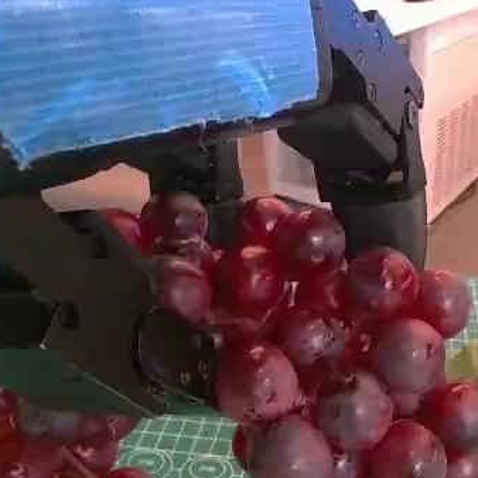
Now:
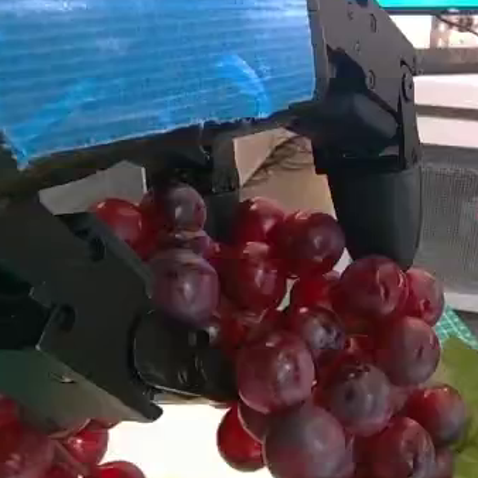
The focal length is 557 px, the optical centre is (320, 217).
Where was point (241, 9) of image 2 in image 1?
moved
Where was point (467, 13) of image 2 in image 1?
out of view
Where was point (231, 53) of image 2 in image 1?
moved
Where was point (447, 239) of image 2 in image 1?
out of view
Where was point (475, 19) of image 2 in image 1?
out of view
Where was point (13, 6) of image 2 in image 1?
on the gripper
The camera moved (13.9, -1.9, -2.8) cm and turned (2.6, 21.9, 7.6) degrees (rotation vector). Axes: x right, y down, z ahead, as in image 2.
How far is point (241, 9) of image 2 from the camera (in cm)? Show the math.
In image 1: it moved, so can't triangulate
Estimated depth ≈ 6.7 cm
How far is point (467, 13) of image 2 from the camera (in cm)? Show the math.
In image 1: out of view, so can't triangulate
Estimated depth ≈ 127.8 cm
